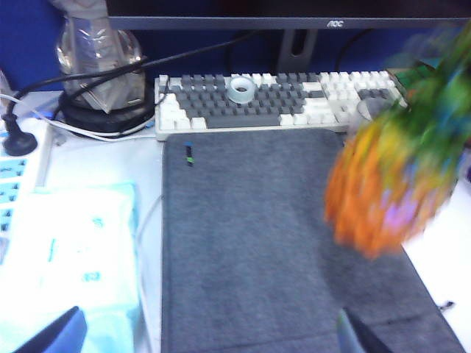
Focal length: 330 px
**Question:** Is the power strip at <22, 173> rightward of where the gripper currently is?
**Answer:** no

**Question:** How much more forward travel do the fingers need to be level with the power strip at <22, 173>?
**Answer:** 29.4 cm

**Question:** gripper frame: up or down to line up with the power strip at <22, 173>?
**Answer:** down

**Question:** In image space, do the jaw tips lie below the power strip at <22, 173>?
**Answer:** yes

